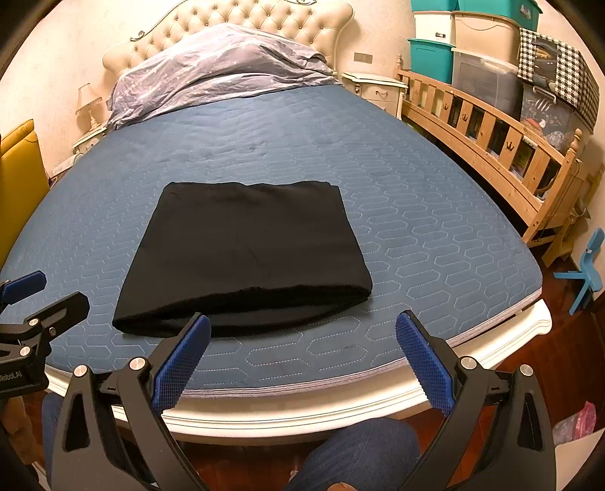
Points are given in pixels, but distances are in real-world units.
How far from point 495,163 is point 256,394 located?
1.528 metres

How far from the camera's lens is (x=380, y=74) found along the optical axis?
1813 mm

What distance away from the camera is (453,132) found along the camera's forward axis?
4.117 ft

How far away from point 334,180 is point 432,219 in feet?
0.621

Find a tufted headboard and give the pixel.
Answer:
(235, 19)

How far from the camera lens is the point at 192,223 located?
1.049 ft

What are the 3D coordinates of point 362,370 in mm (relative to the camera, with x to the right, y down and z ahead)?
(55, 115, 202)

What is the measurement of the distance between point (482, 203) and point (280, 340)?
0.479 metres

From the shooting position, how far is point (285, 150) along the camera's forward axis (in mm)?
514

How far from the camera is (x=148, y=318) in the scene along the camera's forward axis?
0.709ft

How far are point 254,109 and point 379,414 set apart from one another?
3.379ft

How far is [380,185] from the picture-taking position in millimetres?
412

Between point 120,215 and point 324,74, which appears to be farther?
point 324,74

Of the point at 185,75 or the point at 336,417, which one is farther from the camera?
the point at 185,75

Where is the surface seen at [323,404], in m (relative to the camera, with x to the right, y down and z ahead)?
(0.016, 0.145, 0.188)

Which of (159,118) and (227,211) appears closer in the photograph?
(227,211)

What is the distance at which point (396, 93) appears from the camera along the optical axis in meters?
1.571

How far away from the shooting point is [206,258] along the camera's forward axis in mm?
277
